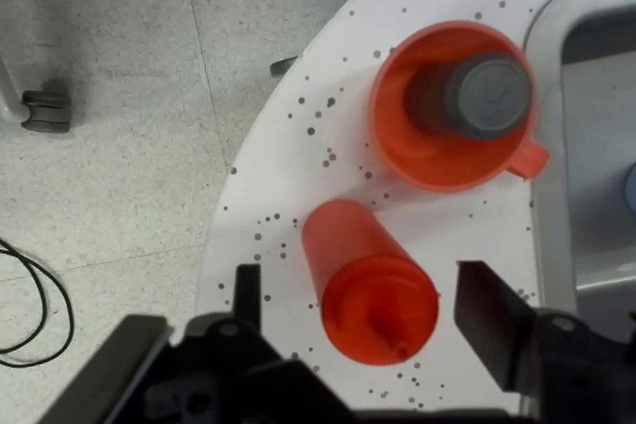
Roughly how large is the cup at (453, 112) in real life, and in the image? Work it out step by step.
Physical size ≈ 5.6 cm
Edge pixels: (421, 30), (482, 183)
Apparent size = √((482 − 421)² + (183 − 30)²) = 165 px
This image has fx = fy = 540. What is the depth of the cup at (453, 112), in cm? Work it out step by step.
Distance from the camera = focal length × physical size / apparent size = 540 × 5.6 / 165 = 18.3 cm
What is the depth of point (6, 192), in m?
0.80
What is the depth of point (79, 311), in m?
0.84
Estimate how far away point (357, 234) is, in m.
0.17
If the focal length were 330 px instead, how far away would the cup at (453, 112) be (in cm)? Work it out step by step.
Distance from the camera = focal length × physical size / apparent size = 330 × 5.6 / 165 = 11.2 cm
